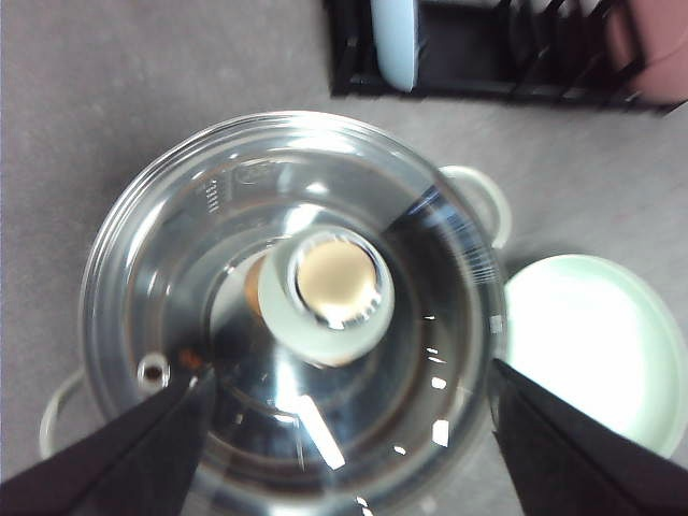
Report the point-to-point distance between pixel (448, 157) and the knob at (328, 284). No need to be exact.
roughly 312 millimeters
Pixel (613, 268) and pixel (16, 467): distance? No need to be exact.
roughly 523 millimeters
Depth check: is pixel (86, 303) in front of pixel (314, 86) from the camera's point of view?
yes
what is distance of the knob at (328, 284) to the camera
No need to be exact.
roughly 229 millimeters
